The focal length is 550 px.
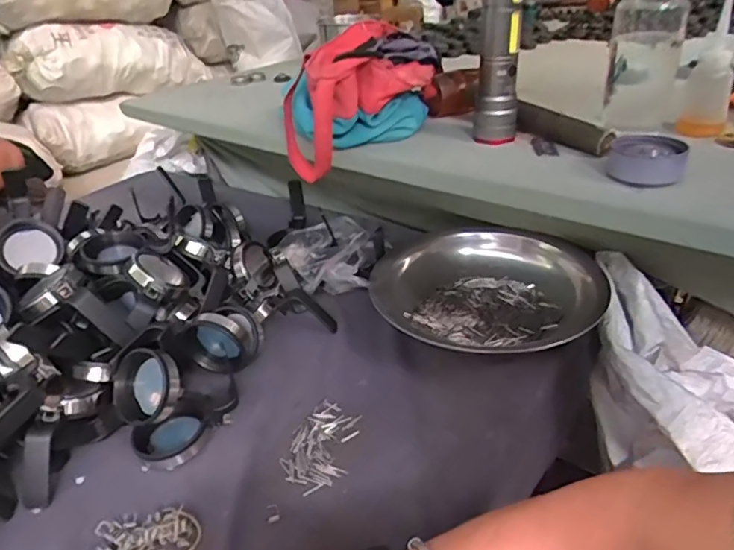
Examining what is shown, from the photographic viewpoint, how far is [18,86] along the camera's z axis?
218.3 centimetres

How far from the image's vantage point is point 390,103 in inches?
24.48

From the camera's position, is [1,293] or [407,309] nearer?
[1,293]

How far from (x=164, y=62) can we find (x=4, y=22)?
607mm

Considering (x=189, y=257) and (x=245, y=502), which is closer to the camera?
(x=245, y=502)

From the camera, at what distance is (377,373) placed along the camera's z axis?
0.586 metres

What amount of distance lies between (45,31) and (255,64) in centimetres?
89.5

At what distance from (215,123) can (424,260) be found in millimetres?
360

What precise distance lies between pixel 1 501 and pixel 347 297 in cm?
40.4

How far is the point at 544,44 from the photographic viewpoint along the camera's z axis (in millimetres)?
1119

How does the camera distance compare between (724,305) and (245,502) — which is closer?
(245,502)

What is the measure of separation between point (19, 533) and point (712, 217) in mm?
640

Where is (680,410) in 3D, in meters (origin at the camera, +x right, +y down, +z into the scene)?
(0.340, 0.147, 0.591)

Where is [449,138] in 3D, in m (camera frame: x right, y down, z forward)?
(0.099, -0.164, 0.657)

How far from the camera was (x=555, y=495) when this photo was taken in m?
0.358

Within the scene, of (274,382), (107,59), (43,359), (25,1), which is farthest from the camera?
(107,59)

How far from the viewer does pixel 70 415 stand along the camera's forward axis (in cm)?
51.7

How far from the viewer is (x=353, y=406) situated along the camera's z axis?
0.550 metres

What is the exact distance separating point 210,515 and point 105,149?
2.318 metres

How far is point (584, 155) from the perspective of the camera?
0.587 m

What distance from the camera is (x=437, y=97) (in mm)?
708

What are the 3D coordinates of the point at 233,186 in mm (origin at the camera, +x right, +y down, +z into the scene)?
(-265, -175, 1079)

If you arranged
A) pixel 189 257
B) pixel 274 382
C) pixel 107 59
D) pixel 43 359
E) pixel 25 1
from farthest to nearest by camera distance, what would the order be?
pixel 107 59
pixel 25 1
pixel 189 257
pixel 274 382
pixel 43 359
